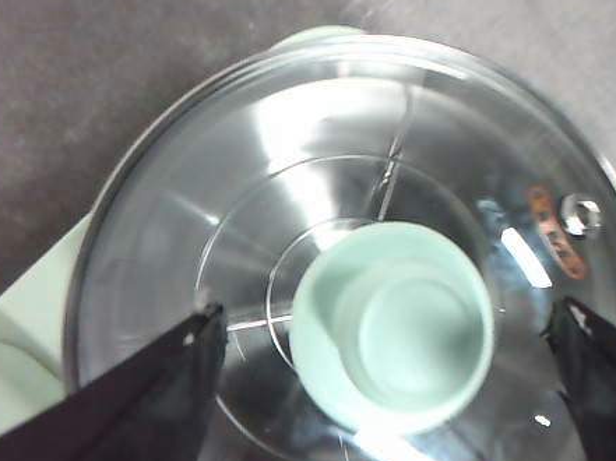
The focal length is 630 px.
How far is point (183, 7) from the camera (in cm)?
31.5
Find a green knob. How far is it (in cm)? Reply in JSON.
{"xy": [397, 324], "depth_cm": 12.8}
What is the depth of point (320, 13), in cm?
32.8
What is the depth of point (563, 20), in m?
0.35
